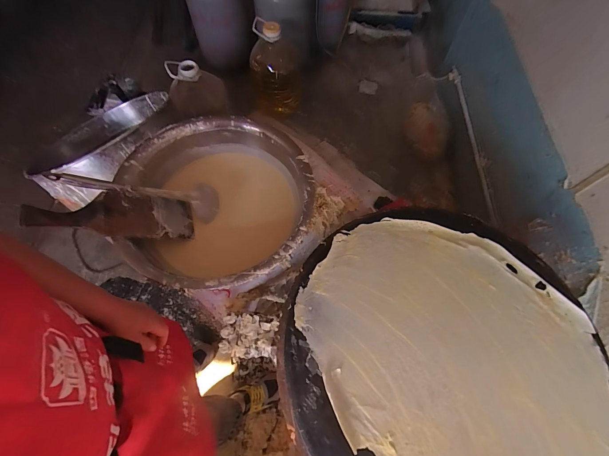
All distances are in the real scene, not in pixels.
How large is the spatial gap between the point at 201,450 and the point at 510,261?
2.527 ft

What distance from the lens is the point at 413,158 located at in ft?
5.706

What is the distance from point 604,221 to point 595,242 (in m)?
0.059

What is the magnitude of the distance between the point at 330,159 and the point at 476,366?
4.730 feet

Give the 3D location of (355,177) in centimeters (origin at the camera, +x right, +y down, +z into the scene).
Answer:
(28.9, -28.4, 164.0)

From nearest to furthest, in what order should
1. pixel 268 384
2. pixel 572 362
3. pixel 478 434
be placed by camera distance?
pixel 478 434, pixel 572 362, pixel 268 384

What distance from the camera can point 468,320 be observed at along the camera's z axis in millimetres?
564

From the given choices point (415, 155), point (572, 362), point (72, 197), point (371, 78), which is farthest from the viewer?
point (371, 78)

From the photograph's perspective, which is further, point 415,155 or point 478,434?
point 415,155

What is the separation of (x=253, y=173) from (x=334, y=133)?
3.825 ft

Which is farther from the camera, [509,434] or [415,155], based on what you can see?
[415,155]

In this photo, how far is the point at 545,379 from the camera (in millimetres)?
539

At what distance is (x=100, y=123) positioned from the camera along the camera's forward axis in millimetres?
1222

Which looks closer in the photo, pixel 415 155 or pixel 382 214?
pixel 382 214

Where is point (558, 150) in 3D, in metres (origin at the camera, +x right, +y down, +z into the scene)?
(0.834, -0.254, 0.956)

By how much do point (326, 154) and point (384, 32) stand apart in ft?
4.026

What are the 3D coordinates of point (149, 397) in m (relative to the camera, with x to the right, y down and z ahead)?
(-0.228, 0.250, 0.428)

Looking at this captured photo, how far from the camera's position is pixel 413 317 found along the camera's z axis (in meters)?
0.569

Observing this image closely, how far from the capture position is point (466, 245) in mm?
650

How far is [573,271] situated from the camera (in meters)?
0.842

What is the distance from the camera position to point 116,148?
2.777 feet

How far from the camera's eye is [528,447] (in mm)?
493

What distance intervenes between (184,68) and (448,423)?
155.4 cm
